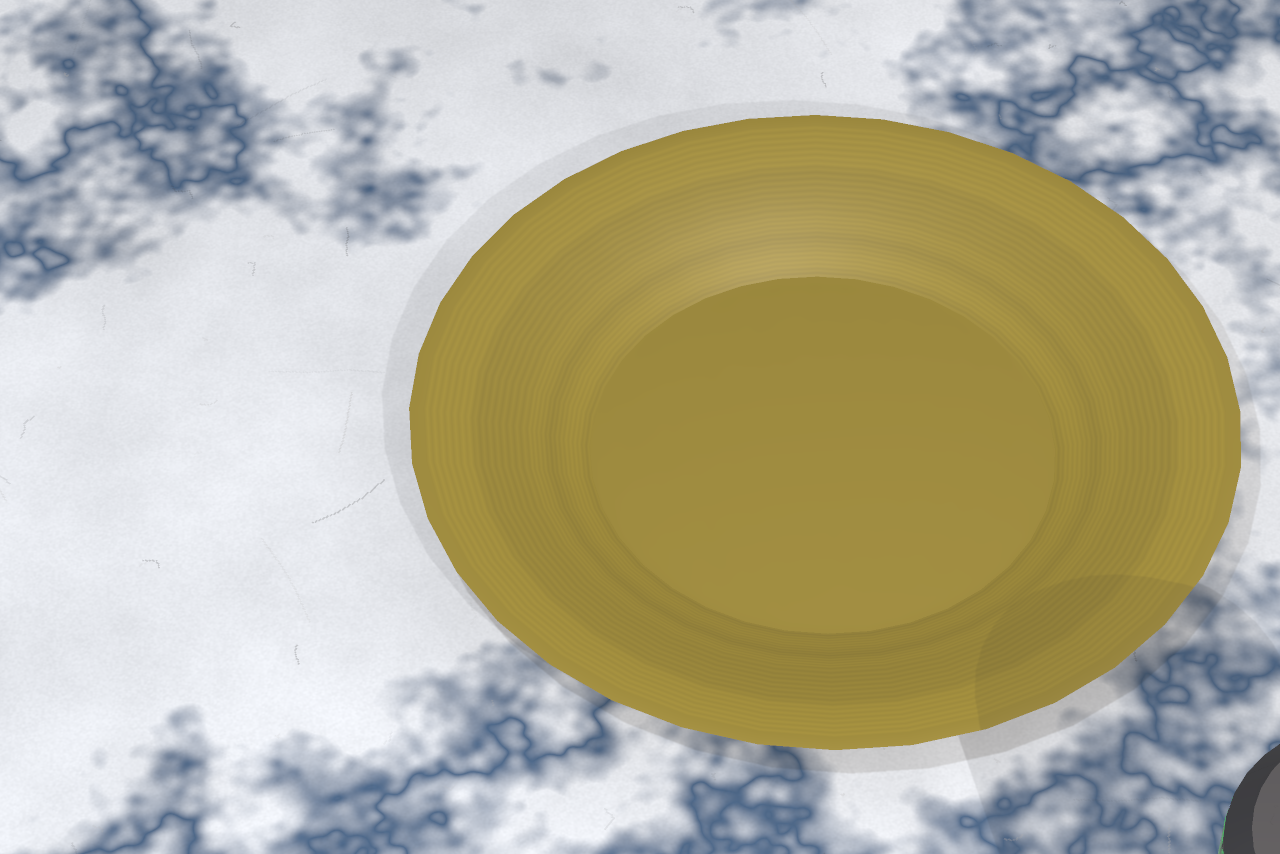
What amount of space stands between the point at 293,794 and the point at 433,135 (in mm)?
187

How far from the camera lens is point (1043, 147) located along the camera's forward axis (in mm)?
875

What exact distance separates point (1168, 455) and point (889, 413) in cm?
6.2

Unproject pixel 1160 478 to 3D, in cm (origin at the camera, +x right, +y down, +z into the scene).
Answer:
(11.0, 1.1, 79.5)

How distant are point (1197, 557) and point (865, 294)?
0.11 meters

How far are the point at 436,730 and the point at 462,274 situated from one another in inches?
4.41

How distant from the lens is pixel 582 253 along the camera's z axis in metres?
0.84

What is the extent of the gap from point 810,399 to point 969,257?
0.05m

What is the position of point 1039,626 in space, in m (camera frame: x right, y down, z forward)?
(0.082, 0.041, 0.771)

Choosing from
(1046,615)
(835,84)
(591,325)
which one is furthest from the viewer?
(835,84)

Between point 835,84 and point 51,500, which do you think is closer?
point 51,500

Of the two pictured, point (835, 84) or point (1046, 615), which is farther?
point (835, 84)

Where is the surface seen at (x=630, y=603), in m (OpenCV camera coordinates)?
(-0.002, 0.036, 0.778)

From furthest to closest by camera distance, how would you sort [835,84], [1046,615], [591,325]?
[835,84] → [591,325] → [1046,615]

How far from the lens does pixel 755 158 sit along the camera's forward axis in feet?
2.80

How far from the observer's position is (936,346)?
0.83 meters

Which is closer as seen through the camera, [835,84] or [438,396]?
[438,396]

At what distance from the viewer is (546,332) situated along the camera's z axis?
82.4 cm

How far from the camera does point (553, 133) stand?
87.9 cm

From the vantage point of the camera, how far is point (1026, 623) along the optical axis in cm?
77.2

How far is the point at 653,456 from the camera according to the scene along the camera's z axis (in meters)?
0.81

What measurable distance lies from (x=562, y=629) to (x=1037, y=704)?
0.10m

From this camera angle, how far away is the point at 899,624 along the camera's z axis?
781 mm
